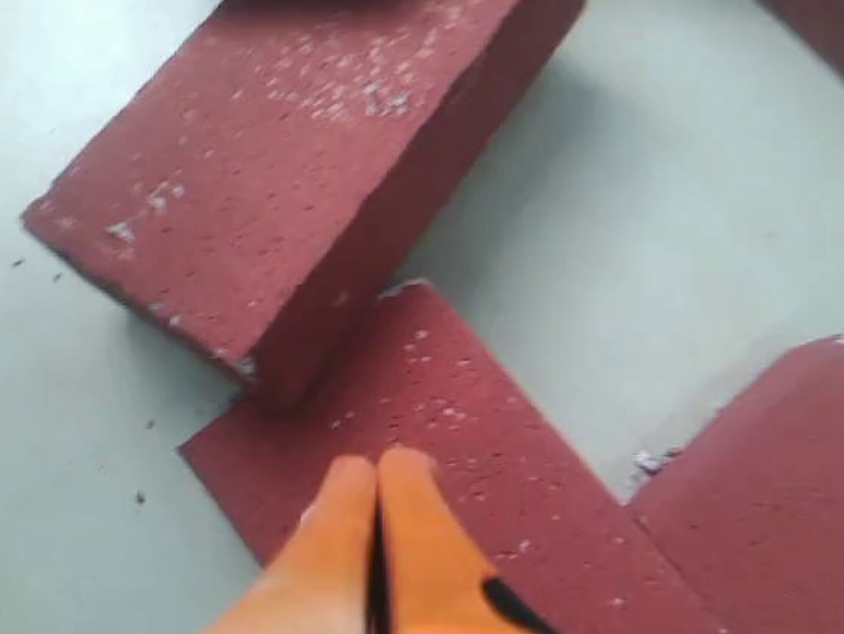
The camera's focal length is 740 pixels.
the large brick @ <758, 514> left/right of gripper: right
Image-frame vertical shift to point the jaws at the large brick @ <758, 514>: down
